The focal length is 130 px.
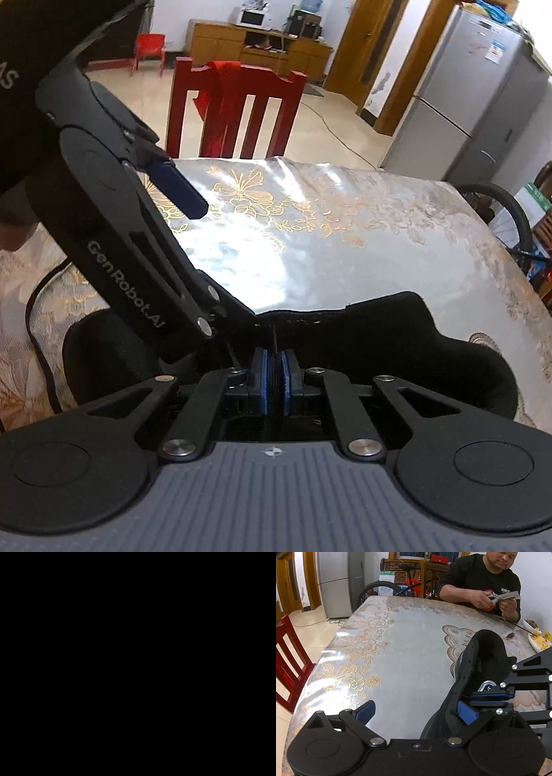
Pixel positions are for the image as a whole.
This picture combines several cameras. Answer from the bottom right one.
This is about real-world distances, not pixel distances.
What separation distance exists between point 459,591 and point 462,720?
60.0cm

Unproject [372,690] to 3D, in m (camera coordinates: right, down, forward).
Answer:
(-0.077, 0.049, 0.236)

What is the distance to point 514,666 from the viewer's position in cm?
12.2

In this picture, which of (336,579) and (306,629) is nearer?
(336,579)

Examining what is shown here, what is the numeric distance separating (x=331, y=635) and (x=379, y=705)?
170.7 centimetres

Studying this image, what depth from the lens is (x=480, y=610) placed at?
1.986 feet

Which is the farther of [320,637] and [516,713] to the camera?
[320,637]

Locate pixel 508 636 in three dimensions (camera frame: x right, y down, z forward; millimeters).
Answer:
(403, -125, 450)

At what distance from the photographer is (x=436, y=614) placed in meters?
0.478

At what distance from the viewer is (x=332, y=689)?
225 mm

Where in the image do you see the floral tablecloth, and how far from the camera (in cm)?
(405, 648), 32.3 cm

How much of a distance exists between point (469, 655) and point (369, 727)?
0.619 feet

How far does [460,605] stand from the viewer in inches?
23.29

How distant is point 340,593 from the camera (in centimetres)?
146.3

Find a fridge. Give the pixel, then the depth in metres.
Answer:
(333, 581), 1.302 metres

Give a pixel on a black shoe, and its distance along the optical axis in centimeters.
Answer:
(489,652), 24.4 centimeters

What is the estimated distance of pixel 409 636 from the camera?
35.8 cm

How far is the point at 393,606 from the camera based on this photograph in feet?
1.617

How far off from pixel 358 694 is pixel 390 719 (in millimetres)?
77

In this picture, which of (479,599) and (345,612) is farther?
(345,612)
